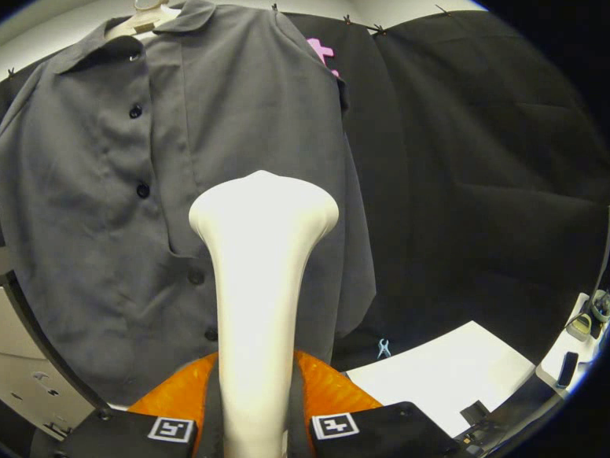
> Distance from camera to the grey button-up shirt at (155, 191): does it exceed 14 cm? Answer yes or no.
Yes.
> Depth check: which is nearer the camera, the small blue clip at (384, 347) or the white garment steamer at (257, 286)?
The white garment steamer.
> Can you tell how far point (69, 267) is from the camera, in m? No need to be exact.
0.19 m.
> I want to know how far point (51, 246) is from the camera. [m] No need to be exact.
0.18 m.
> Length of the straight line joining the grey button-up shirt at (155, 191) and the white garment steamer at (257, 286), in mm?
169 mm.
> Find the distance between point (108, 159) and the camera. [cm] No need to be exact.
20 cm.
